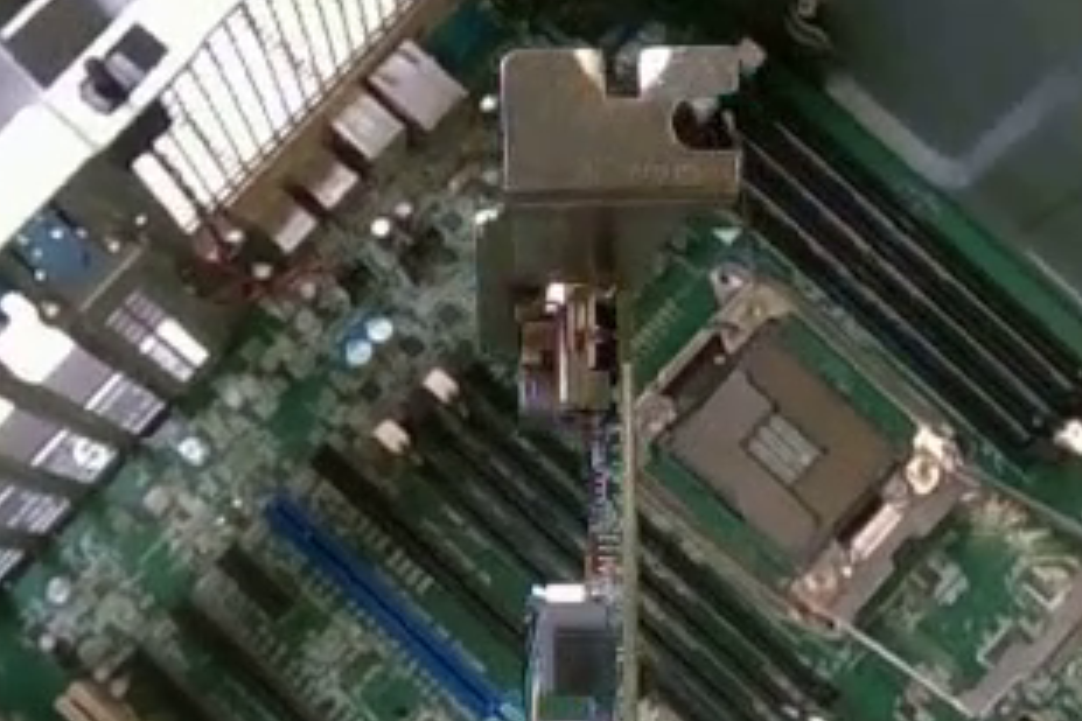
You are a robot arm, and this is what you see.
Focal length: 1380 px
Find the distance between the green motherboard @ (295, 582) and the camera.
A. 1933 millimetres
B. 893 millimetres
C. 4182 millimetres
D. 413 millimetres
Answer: D
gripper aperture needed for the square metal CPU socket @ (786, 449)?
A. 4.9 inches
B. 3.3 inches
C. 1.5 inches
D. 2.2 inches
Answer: D
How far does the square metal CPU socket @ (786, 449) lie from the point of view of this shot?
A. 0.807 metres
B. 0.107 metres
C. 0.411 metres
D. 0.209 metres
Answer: C
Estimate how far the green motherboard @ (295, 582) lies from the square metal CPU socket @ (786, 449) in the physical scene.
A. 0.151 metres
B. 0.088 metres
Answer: A
